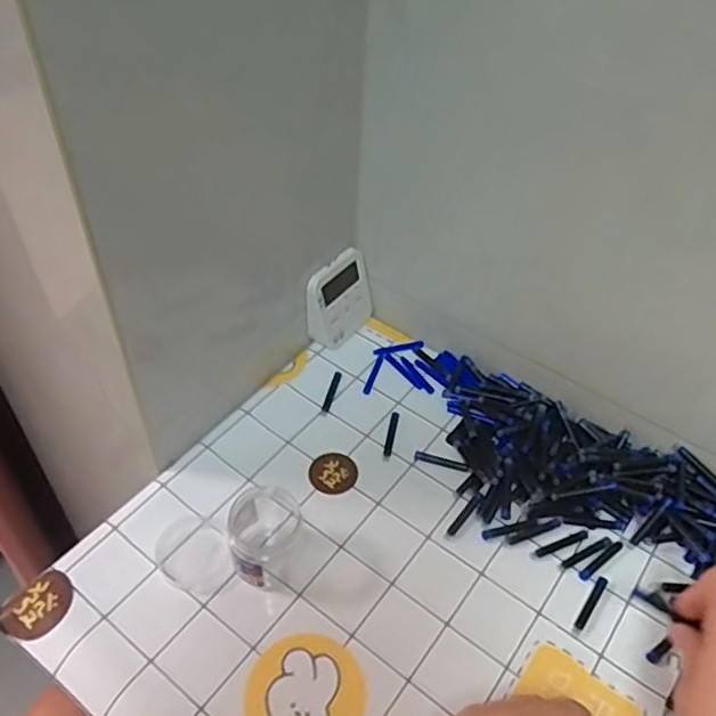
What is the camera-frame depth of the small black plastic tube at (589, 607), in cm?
49.9
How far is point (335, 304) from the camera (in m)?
0.647
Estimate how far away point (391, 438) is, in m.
0.591
